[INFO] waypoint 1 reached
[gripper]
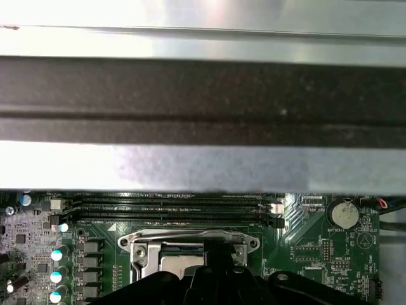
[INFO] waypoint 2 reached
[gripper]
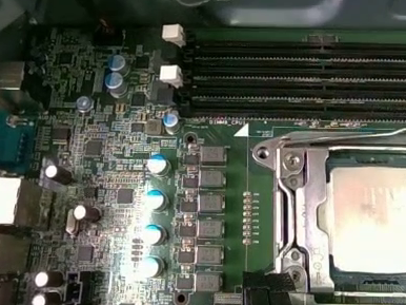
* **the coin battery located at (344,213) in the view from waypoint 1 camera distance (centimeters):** 18.1
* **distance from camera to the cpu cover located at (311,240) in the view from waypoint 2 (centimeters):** 16.4
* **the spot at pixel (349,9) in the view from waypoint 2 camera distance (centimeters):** 18.2
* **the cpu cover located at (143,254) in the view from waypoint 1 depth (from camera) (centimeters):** 17.6
